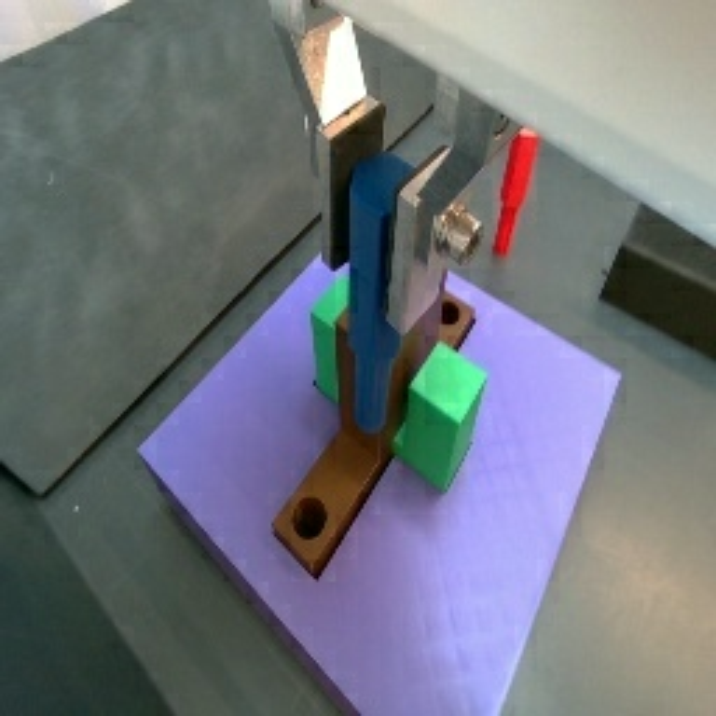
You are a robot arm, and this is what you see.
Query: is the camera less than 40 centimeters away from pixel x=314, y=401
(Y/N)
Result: Y
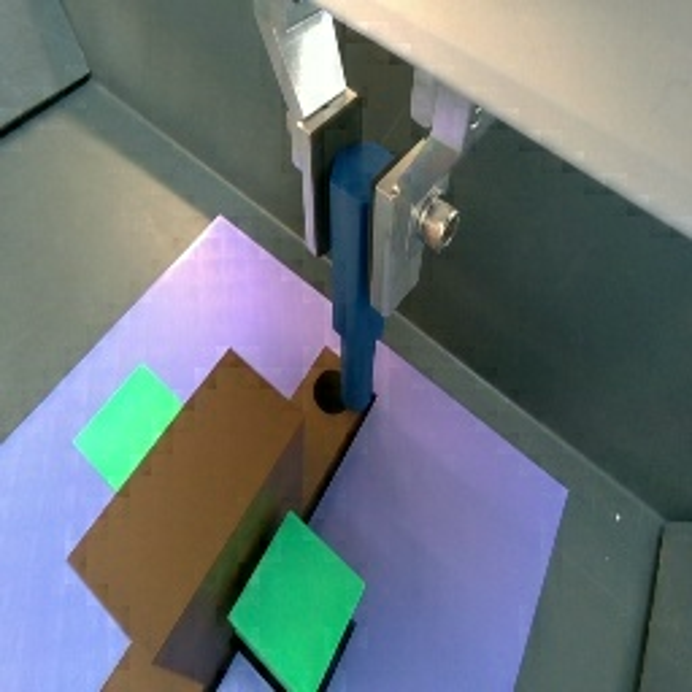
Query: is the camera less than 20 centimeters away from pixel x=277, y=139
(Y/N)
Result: N
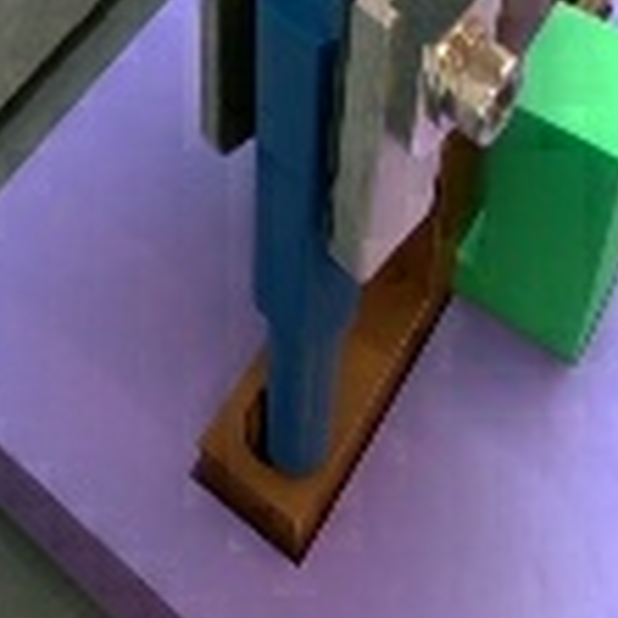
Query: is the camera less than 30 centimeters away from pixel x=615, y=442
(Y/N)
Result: Y
